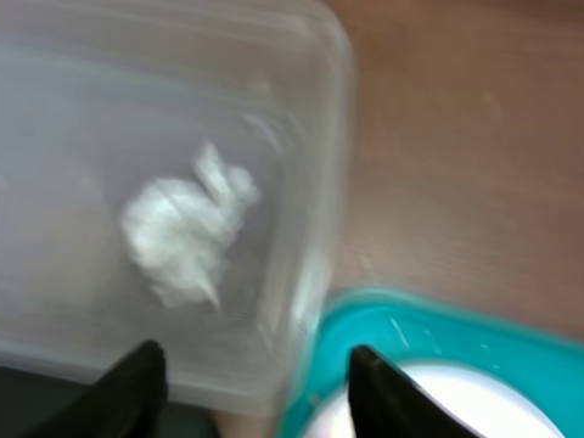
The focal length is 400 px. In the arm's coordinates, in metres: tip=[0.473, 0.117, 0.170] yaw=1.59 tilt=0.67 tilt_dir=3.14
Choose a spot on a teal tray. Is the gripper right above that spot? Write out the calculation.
Teal tray: pixel (582, 382)
Where the gripper would land: (251, 327)
Error right in the image: about 0.218 m
Error up in the image: about -0.033 m
Image right, in the arm's axes = (cos(yaw), sin(yaw)) = (cos(1.59), sin(1.59)) = (-0.019, 1.000)
Image up, in the arm's axes = (-sin(yaw), cos(yaw)) = (-1.000, -0.019)
Move = error right * image right + error up * image up = 0.218 * (-0.019, 1.000) + (-0.033) * (-1.000, -0.019) = (0.029, 0.219) m
Goal = tip + move = (0.473, 0.117) + (0.029, 0.219) = (0.502, 0.336) m
Length of the move = sqrt(0.029^2 + 0.219^2) = 0.221 m
Lined up (within 0.02 m)? 0.221 >= 0.02, so no
